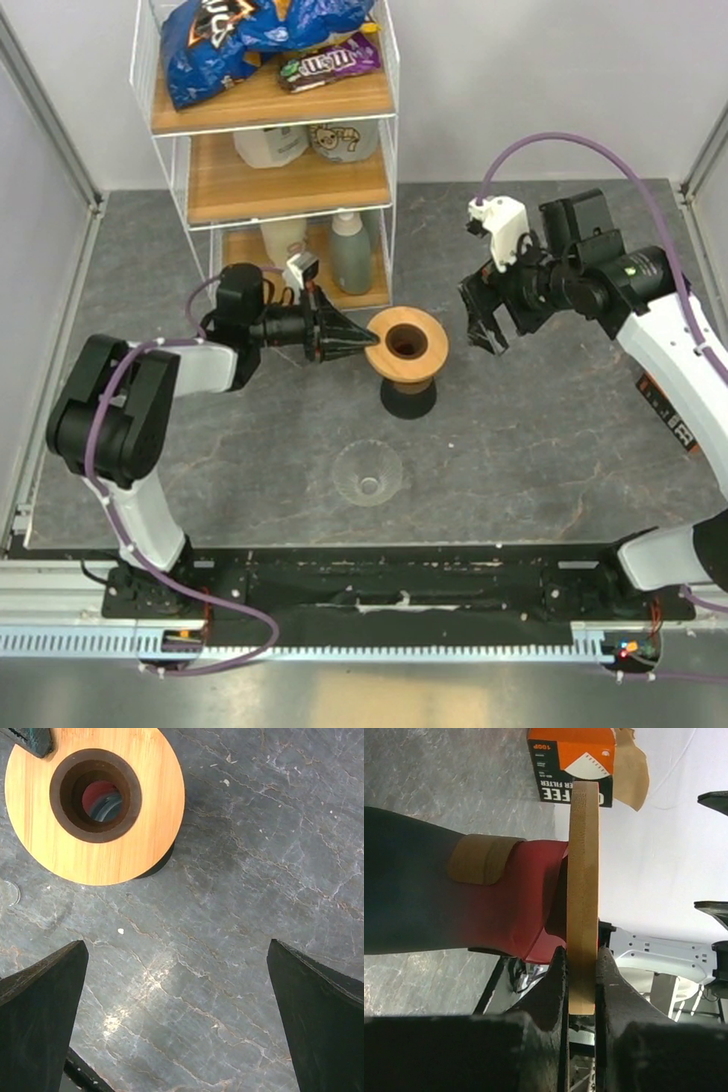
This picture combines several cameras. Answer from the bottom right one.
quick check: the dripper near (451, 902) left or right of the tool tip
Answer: left
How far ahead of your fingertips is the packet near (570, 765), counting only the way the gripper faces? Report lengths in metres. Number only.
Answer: 0.422
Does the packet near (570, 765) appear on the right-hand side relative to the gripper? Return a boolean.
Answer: false
